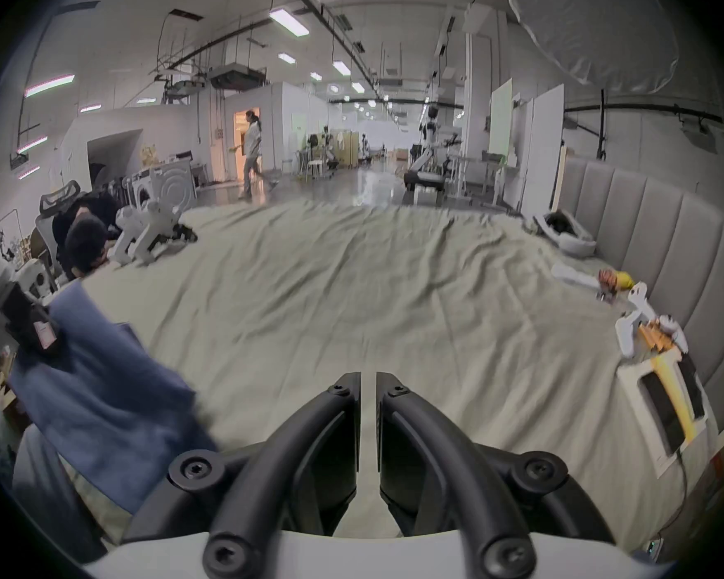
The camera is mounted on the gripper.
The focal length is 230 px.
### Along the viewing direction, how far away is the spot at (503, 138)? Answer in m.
Roughly 2.74m.

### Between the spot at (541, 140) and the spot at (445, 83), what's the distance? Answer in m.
Roughly 4.90m.

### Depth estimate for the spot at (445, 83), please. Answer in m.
Roughly 4.68m.

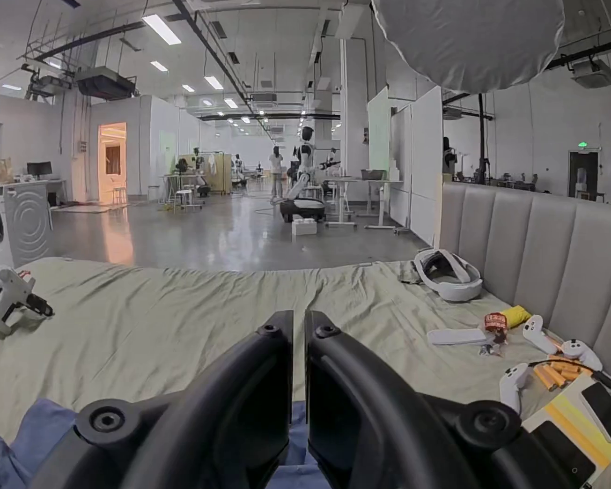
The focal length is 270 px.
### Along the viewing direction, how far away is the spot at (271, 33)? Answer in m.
Roughly 5.38m.

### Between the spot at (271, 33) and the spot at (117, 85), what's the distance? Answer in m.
Roughly 4.28m.

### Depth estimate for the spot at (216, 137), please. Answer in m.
Roughly 6.68m.

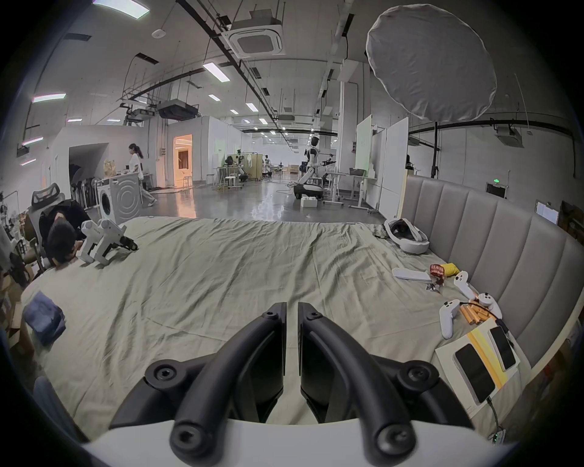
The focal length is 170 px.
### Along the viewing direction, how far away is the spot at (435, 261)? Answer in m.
Roughly 0.58m.

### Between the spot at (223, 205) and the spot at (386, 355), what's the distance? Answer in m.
Roughly 3.87m.

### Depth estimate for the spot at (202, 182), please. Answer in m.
Roughly 6.22m.

